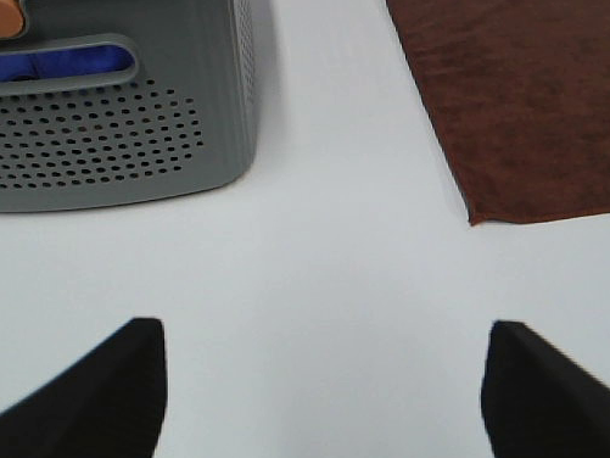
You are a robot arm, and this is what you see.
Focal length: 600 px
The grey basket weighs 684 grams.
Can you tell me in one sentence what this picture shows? A grey perforated basket and a brown cloth sit on a white surface, with two dark gripper fingers at the bottom edge.
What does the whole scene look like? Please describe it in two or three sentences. A pale, mostly empty surface fills the view, with a grey basket full of small holes at the upper left and a dark reddish-brown cloth lying flat at the upper right. Something blue shows through the basket's handle opening, and part of an orange-brown object is visible in the top left corner. Two black gripper fingers reach in from the bottom corners.
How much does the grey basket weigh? 684 grams
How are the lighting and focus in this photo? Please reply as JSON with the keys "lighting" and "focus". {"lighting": "bright and fairly even", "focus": "basket and cloth fairly clear, gripper fingers blurry"}
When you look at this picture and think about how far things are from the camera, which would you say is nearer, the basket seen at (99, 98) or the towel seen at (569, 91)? The basket.
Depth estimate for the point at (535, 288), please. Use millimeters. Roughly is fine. 413 mm.
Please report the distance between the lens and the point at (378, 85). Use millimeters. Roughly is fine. 556 mm.
